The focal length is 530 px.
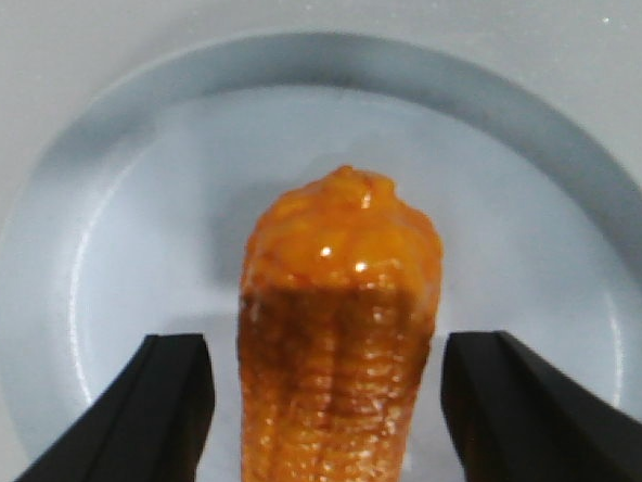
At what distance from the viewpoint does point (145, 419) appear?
0.281 feet

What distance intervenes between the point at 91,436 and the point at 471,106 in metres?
0.096

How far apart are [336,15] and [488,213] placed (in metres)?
0.059

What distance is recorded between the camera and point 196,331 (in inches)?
6.08

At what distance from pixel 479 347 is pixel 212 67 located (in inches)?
3.36

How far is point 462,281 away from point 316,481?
0.194 ft

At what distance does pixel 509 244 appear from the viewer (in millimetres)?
132

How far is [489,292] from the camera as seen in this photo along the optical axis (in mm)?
137

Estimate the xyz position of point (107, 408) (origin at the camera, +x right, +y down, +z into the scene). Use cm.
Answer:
(-3.5, 2.7, 8.8)

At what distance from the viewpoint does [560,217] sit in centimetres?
12.8

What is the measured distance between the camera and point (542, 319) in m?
0.137

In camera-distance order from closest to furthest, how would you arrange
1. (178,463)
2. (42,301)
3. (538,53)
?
(178,463), (538,53), (42,301)

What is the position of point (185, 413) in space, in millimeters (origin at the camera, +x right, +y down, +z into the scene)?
(-24, 30, 95)

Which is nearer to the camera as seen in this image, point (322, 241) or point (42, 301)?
point (322, 241)

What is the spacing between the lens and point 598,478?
0.073m

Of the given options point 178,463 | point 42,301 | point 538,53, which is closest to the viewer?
point 178,463

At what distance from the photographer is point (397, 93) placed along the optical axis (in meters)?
0.119

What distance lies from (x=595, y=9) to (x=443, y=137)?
4.0 cm

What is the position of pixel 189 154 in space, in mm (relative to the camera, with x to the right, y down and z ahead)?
(-34, -22, 137)

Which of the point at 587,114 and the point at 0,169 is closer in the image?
the point at 587,114

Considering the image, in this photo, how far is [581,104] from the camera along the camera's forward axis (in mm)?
120

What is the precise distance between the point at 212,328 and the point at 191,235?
28 mm

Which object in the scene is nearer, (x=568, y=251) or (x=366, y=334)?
(x=366, y=334)
